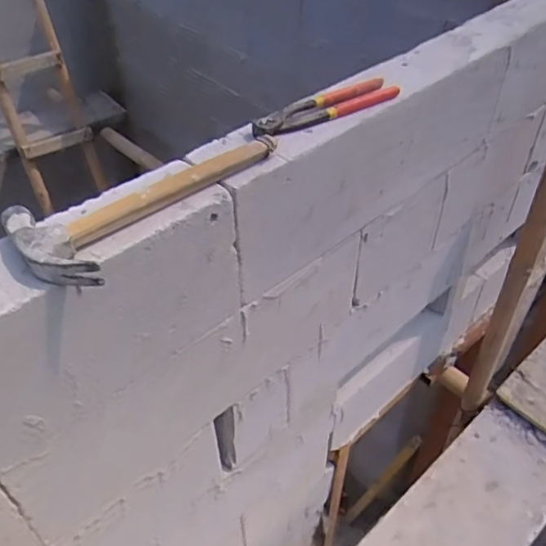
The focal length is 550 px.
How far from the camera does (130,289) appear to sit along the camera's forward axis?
0.584 m

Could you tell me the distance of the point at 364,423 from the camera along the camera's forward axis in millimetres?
1471

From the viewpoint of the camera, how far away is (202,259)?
0.659 m

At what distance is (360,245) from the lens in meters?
0.929

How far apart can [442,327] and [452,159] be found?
685 millimetres

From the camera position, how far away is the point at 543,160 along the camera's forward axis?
4.600 ft

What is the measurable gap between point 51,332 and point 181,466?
0.429 meters

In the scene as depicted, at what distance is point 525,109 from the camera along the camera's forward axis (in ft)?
3.795

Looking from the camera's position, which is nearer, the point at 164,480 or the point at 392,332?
the point at 164,480

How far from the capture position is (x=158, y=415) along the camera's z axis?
77.3 cm

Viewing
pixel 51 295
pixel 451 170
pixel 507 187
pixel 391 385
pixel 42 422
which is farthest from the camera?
pixel 391 385

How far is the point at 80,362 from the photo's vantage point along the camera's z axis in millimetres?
593

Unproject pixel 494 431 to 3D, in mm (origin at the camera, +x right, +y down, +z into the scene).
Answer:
(703, 503, 1756)

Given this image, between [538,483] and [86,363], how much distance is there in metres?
1.514

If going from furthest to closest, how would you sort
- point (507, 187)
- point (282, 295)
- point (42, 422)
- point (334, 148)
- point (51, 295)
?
point (507, 187) > point (282, 295) > point (334, 148) > point (42, 422) > point (51, 295)

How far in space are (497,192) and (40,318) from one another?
1.103 metres

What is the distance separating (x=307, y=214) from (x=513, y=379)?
1398 mm

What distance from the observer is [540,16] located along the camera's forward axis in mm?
991

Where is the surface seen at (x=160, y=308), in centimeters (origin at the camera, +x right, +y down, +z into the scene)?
(-13.0, 4.1, 64.0)

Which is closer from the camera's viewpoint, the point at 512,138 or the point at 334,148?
the point at 334,148

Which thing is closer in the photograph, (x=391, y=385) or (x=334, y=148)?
(x=334, y=148)

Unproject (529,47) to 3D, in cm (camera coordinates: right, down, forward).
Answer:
(46.5, -40.8, 100.6)

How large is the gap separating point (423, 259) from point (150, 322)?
704 millimetres
